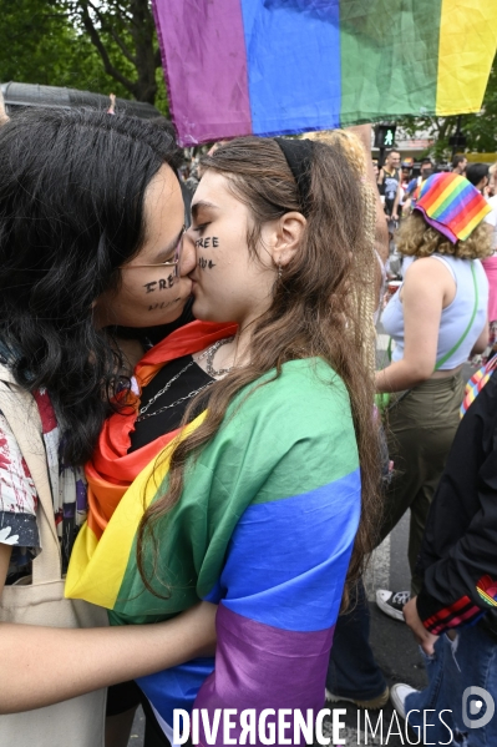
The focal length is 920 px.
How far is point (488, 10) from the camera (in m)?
1.812
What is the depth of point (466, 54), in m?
1.847
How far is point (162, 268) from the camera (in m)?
1.401
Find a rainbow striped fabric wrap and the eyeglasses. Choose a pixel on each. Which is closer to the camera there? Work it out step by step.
Rainbow striped fabric wrap: at (246, 546), depth ≈ 121.9 cm
Eyeglasses: at (168, 261), depth ≈ 140.3 cm
Compare the depths: 121.9 < 140.3
Closer to the camera: rainbow striped fabric wrap
